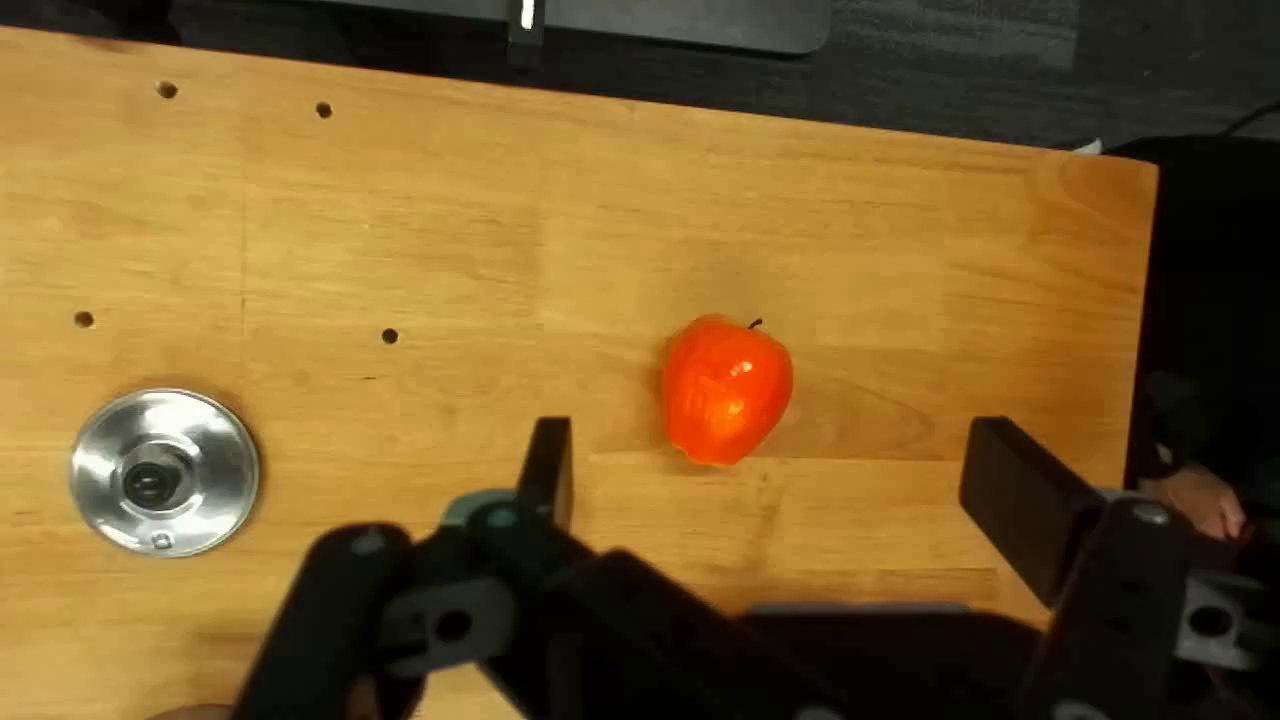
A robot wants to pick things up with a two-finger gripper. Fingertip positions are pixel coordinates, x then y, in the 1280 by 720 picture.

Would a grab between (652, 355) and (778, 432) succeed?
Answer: Yes

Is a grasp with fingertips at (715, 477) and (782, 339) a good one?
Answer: Yes

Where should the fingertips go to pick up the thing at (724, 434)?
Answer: [[663, 343], [771, 436]]

